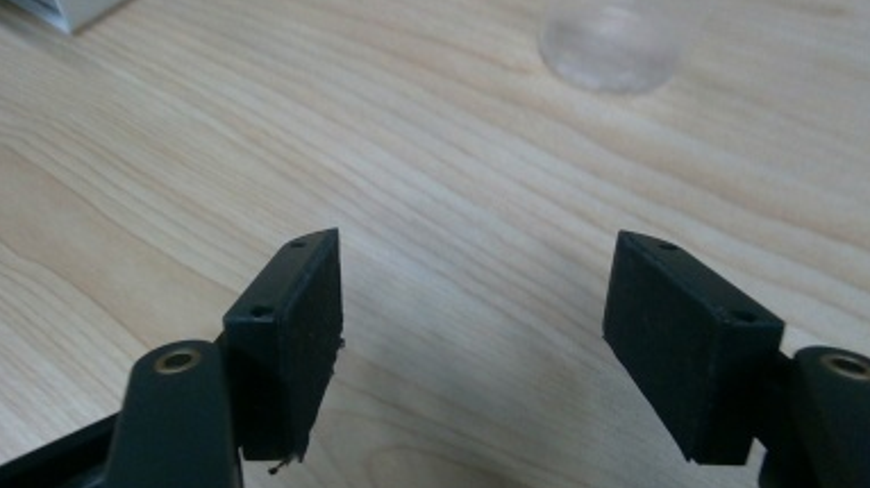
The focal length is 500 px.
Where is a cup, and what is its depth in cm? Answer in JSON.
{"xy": [623, 17], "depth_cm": 15.1}
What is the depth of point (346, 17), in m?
0.190
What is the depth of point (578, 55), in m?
0.165
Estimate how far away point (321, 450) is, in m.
0.110
